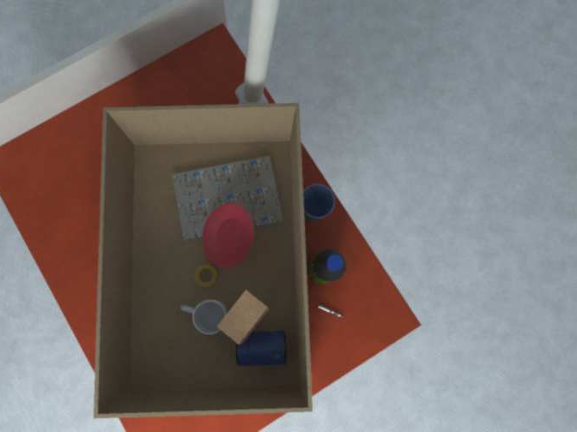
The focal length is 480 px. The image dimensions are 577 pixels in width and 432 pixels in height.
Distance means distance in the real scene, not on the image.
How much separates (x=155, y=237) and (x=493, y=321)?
1.351 m

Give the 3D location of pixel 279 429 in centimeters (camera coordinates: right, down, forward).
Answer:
(-3.4, 77.6, 173.9)

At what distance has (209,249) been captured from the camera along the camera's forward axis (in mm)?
1116

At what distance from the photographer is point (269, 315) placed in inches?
43.93

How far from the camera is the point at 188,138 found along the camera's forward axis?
1.140 meters

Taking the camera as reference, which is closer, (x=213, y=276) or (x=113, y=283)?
(x=113, y=283)

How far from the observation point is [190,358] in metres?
1.089

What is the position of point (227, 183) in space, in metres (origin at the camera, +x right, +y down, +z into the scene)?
(-0.150, -0.080, 1.154)

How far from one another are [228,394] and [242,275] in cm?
26.7

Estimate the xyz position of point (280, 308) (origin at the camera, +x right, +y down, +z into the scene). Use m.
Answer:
(-0.020, 0.216, 1.120)

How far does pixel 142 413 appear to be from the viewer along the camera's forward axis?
86.0 centimetres

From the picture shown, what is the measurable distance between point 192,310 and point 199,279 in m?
0.085

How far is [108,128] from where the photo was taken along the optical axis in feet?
3.167

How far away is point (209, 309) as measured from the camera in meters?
1.107

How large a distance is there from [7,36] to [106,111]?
138.6 cm

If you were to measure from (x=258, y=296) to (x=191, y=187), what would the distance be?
12.04 inches

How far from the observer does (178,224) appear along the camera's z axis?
1141 mm

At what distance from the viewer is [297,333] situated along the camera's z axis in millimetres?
1106

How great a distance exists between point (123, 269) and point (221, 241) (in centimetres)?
23.0
